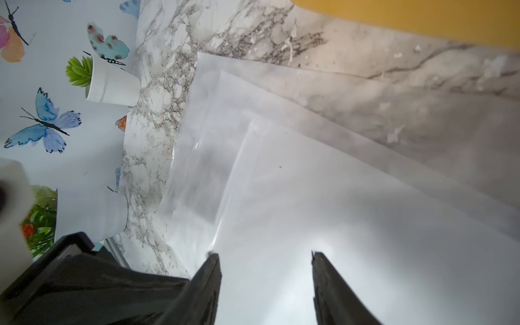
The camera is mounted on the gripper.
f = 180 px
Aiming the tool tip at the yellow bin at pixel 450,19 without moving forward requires 0.11 m to the right and 0.11 m up.
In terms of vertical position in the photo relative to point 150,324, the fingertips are further up.
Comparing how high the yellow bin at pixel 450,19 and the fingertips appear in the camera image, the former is higher.
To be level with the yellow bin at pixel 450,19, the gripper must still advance 0.06 m.
